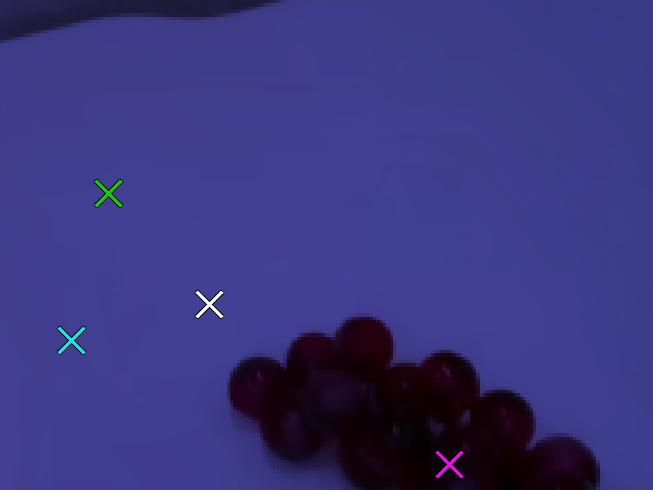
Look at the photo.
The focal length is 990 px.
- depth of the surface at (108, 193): 41.7 centimeters
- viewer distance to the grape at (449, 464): 25.9 centimeters
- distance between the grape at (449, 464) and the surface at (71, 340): 15.5 centimeters
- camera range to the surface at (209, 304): 36.0 centimeters
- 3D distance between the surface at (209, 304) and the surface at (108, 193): 8.6 centimeters
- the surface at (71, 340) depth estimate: 35.3 centimeters
